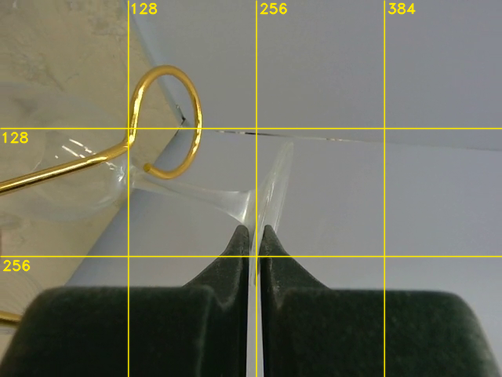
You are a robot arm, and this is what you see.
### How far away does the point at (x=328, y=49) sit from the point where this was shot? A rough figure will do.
17 inches

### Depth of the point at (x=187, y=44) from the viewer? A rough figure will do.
20 inches

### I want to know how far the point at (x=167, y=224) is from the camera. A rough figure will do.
20 inches

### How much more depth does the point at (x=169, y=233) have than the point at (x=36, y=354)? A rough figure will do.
19 inches

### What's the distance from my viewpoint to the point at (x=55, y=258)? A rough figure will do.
16 inches

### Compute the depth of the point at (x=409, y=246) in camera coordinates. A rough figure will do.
16 inches

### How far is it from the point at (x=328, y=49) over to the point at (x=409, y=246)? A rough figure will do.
12 inches

